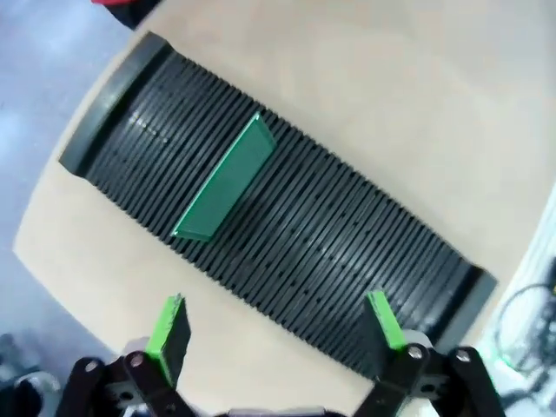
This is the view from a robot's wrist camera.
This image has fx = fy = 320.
Looking at this photo, what's the depth of pixel <195, 267>?
(a) 0.314 meters
(b) 0.654 meters
(c) 0.151 meters
=> (a) 0.314 meters
What's the z-distance of pixel <274, 338> from the camera?
(a) 0.458 meters
(b) 0.163 meters
(c) 0.230 meters
(d) 0.325 meters
=> (d) 0.325 meters
Work out how far pixel <480, 110> is from pixel <274, 338>.
(a) 0.193 meters
(b) 0.382 meters
=> (b) 0.382 meters
